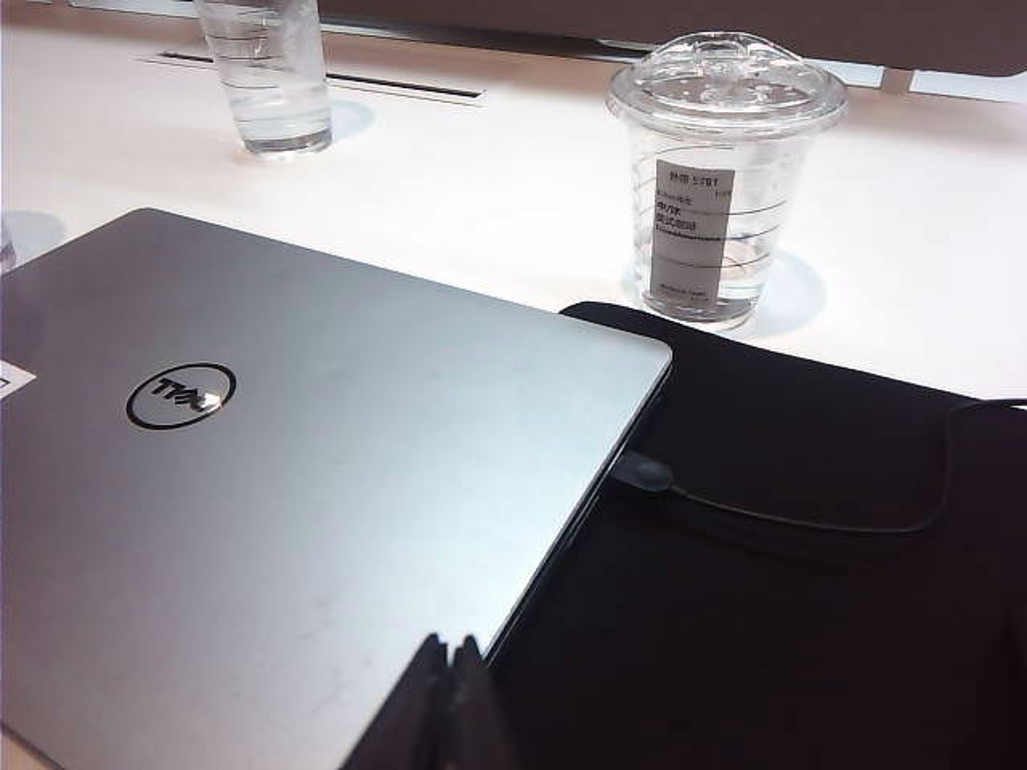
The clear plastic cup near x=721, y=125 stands 11.4 centimetres high.
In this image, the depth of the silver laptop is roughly 24.8 centimetres.
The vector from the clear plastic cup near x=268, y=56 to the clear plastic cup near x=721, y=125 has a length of 33.8 centimetres.
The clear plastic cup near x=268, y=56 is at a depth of 48.0 centimetres.
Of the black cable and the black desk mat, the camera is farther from the black cable.
